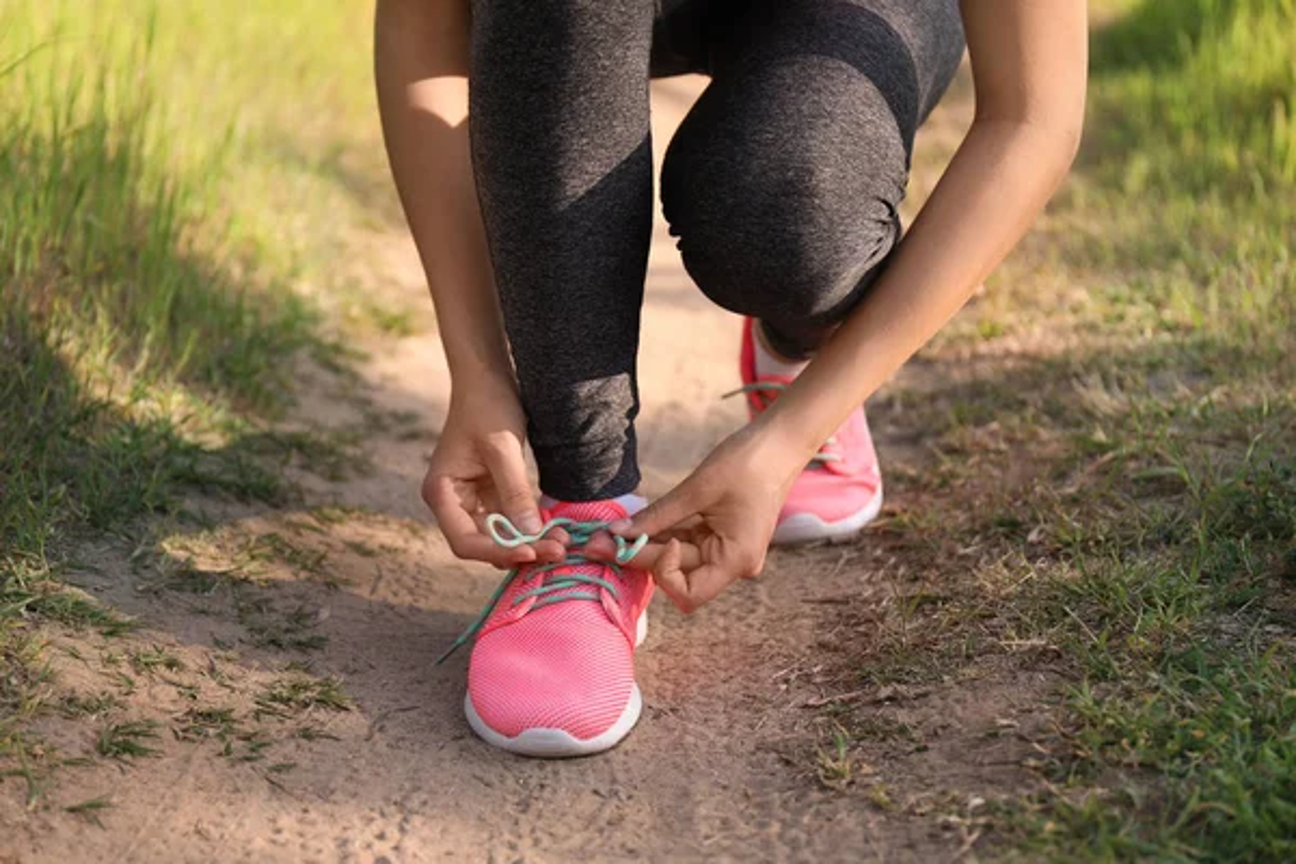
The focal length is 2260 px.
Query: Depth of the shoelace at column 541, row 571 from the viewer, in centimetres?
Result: approx. 136.1 centimetres
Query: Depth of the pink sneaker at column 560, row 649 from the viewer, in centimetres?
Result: approx. 131.8 centimetres
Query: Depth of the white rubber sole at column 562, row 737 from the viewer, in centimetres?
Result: approx. 128.4 centimetres
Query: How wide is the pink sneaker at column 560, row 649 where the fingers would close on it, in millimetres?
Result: approx. 96 millimetres
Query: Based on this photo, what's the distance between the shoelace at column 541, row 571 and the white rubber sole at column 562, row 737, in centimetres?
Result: approx. 11.9 centimetres
